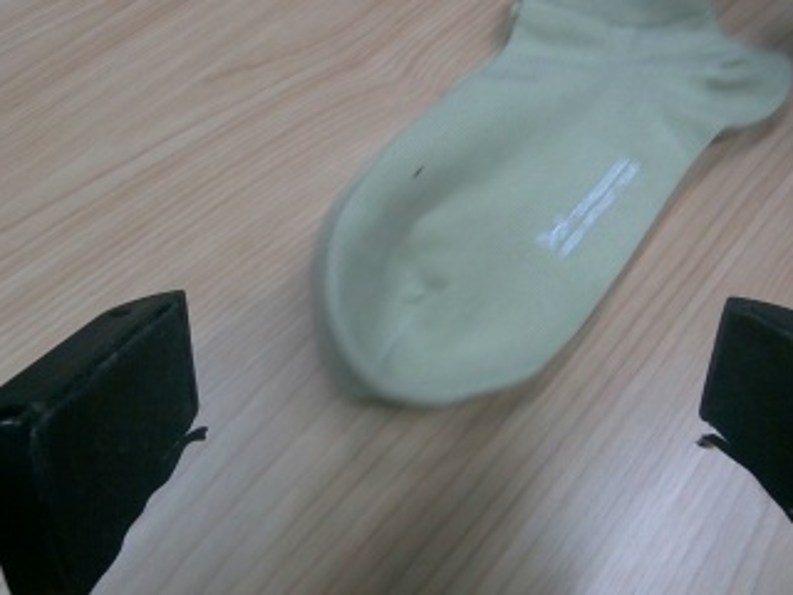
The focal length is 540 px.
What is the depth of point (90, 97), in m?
0.190
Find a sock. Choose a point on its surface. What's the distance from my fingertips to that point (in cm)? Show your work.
Where the fingertips would meet: at (445, 333), depth ≈ 11.4 cm
Sock: at (489, 226), depth ≈ 16.9 cm
Ahead = object depth - fingertip depth = 16.9 - 11.4 = 5.5 cm
Right of the fingertips ≈ 1.9 cm
Down from the fingertips ≈ -3.0 cm
Straight-line distance = sqrt(ahead^2 + right^2 + down^2) = sqrt(5.5^2 + 1.9^2 + (-3.0)^2) = 6.5 cm
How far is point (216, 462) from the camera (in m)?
0.137
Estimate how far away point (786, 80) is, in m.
0.200
